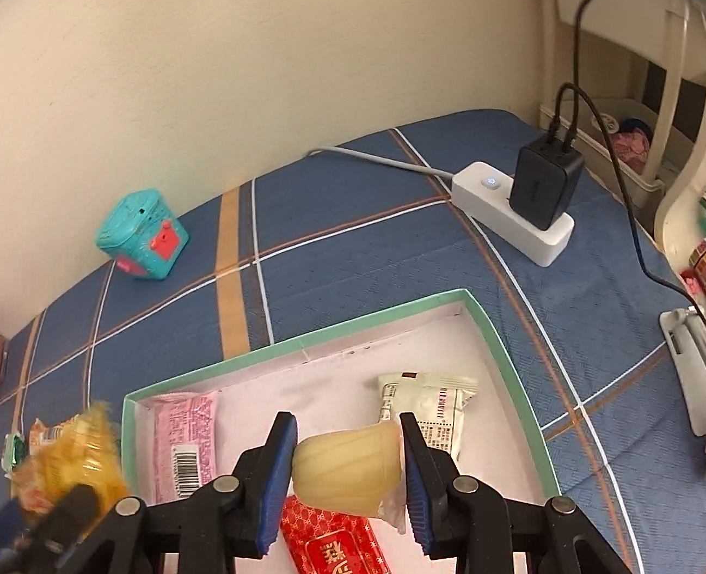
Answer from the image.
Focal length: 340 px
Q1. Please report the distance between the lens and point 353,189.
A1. 34.6cm

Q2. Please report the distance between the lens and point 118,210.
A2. 30.8cm

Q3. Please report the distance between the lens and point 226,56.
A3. 28.9cm

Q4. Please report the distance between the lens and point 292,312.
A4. 26.9cm

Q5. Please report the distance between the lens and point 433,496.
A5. 6.6cm

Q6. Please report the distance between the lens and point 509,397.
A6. 18.6cm

